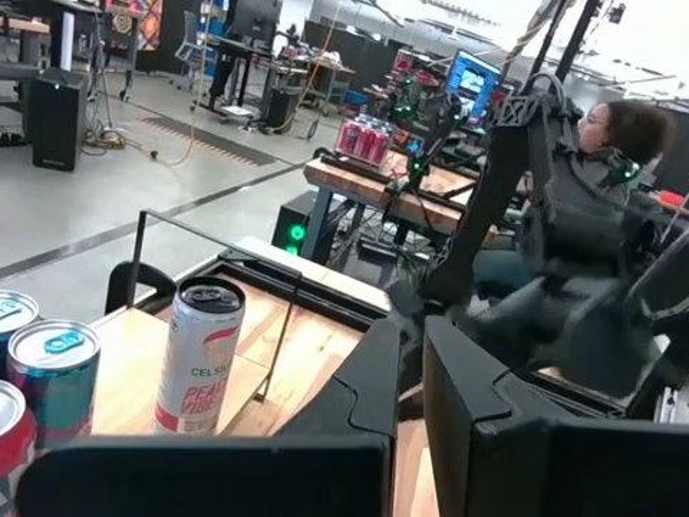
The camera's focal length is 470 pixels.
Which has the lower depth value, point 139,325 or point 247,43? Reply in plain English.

Point 139,325 is the nearer one.

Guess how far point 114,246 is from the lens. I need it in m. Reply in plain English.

Point 114,246 sits about 2.56 m away.

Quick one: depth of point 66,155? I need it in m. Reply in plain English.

3.31 m.

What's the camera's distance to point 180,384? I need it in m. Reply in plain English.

Looks like 0.39 m.

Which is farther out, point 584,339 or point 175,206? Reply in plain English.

That would be point 175,206.

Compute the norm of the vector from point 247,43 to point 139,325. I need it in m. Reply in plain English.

roughly 5.40 m

